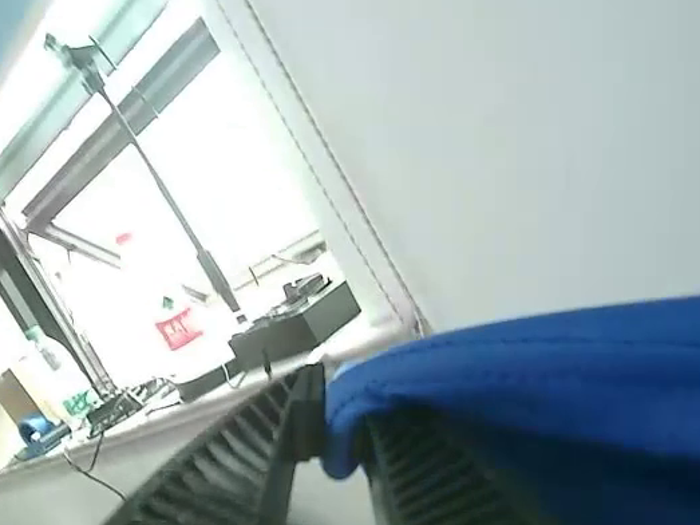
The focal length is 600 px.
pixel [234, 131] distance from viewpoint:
104.8 cm
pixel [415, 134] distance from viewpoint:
59.3 cm
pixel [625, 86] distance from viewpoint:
47.8 cm
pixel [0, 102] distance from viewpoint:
100.5 cm
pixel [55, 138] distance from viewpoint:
124.3 cm
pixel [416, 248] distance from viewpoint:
63.2 cm
